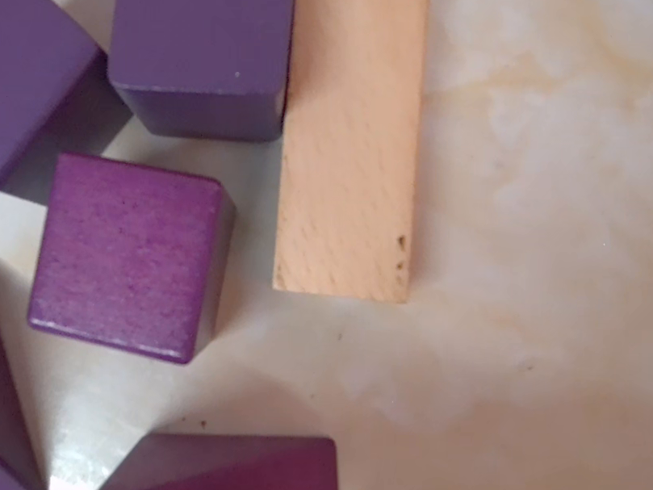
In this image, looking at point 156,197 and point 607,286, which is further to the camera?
point 607,286

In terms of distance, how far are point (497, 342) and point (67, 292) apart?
85 millimetres

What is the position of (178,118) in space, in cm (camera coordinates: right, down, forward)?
(-2.9, -2.3, 10.1)

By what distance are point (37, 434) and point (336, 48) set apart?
0.10 metres

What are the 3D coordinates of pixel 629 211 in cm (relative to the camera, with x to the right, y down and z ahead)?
(5.7, -0.6, 12.5)

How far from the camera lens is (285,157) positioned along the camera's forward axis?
4.11 inches

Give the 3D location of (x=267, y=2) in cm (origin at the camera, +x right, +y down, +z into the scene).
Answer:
(-1.0, -3.7, 9.0)

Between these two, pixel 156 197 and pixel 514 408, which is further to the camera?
pixel 514 408

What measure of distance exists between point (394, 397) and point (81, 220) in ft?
0.23

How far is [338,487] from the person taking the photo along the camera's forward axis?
0.11 metres

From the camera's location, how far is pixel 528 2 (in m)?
0.13

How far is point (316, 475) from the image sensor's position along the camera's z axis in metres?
0.11

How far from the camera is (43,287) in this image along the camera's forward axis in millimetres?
83

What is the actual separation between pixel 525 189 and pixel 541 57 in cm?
2.5

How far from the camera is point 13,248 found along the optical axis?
111mm

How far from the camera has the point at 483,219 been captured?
0.400ft

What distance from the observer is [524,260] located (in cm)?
12.2

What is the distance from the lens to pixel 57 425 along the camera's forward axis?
0.11 metres

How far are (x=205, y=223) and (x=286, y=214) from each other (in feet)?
0.07

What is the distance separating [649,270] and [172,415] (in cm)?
9.9

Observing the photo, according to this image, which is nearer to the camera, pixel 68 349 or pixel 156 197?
pixel 156 197
